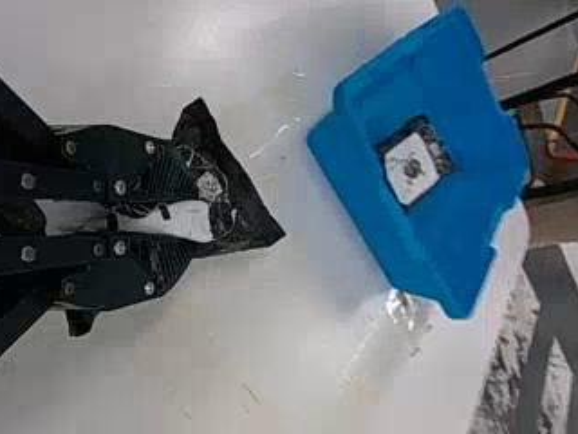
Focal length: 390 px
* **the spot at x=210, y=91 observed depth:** 290 mm
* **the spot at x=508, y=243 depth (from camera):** 611 mm
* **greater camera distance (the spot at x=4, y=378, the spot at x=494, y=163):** the spot at x=494, y=163
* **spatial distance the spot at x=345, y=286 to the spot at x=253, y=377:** 117 mm
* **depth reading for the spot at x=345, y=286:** 352 mm
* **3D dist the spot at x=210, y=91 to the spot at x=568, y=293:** 3750 mm
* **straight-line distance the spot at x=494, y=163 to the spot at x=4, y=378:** 540 mm
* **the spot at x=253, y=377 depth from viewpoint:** 278 mm
